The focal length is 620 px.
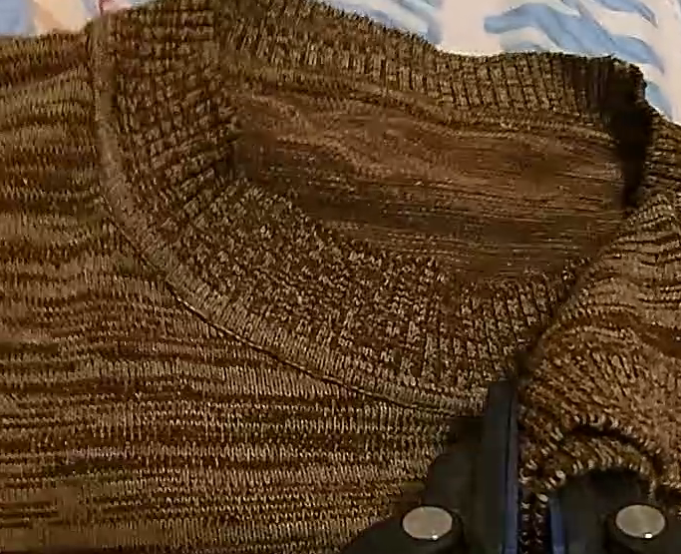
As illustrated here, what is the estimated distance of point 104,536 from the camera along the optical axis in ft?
0.333

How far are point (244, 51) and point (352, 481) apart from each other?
10.4 cm

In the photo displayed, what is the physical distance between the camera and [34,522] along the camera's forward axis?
0.320 feet

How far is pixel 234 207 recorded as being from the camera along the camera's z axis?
13.5cm

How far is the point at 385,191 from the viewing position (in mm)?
145

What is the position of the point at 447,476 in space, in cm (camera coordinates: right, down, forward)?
(1.5, 3.1, 9.2)

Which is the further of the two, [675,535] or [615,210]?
[615,210]

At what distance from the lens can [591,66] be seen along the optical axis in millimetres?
171

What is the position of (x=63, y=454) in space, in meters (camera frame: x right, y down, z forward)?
(-0.055, 0.033, 0.105)

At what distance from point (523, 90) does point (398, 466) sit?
115mm

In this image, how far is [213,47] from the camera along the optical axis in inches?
5.57

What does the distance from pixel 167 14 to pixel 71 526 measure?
0.374ft

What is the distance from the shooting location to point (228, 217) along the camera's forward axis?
0.438ft

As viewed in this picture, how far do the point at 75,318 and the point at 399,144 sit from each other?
0.088 meters

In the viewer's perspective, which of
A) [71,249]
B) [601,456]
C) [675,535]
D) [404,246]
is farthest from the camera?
[404,246]

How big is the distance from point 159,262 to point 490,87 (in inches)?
4.19

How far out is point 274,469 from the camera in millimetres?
118

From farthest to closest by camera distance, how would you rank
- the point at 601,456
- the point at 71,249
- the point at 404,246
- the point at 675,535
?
the point at 404,246
the point at 71,249
the point at 601,456
the point at 675,535

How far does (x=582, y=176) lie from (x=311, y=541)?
0.123m

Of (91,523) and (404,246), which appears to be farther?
(404,246)

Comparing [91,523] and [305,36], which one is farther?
[305,36]

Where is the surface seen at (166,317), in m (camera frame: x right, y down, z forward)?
(-0.036, 0.008, 0.123)

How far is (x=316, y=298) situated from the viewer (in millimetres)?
134
